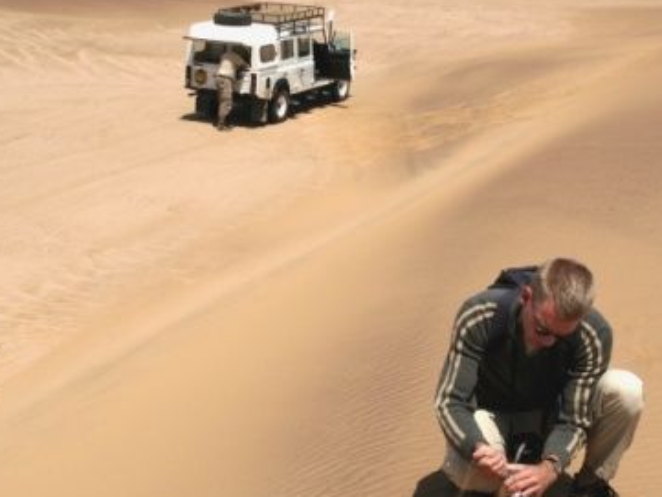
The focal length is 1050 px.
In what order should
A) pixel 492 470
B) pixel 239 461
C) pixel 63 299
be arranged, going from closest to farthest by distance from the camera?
pixel 492 470, pixel 239 461, pixel 63 299

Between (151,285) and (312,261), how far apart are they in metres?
1.75

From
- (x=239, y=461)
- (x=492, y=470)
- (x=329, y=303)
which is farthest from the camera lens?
(x=329, y=303)

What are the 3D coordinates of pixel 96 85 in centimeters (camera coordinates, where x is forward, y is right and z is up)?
(2175, -487, 338)

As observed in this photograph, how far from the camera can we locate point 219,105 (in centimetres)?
1761

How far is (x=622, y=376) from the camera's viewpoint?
13.8 ft

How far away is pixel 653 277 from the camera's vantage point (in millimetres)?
8242

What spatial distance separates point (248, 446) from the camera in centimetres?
572

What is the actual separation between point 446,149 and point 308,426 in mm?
10564

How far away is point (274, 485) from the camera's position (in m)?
5.13

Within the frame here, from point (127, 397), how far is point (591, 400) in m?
3.61

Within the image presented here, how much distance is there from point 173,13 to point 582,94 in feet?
45.9

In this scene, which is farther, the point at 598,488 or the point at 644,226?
the point at 644,226

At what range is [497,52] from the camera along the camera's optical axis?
2494 centimetres

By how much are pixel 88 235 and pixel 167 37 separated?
14.5 m

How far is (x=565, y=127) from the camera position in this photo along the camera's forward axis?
1440cm

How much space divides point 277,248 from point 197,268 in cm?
94

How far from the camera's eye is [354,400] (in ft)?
20.1

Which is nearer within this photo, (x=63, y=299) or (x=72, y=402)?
(x=72, y=402)

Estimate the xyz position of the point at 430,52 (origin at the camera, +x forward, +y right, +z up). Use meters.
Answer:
(25.77, 2.39, 4.75)

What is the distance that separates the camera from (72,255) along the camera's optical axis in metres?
11.5

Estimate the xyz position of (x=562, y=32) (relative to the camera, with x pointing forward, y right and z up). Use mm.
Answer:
(27665, 5969, 5596)

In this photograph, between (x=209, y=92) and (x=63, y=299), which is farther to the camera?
(x=209, y=92)
